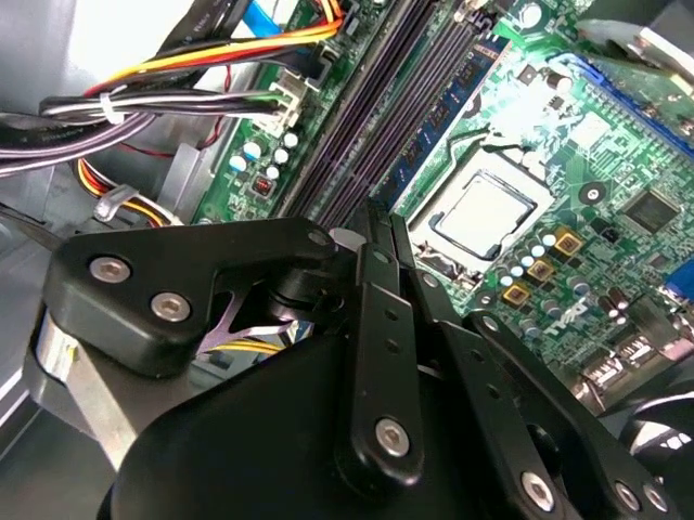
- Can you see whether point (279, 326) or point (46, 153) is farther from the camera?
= point (46, 153)
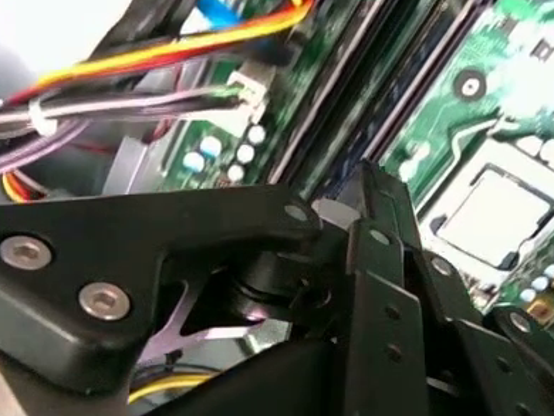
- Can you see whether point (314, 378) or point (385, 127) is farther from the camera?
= point (385, 127)
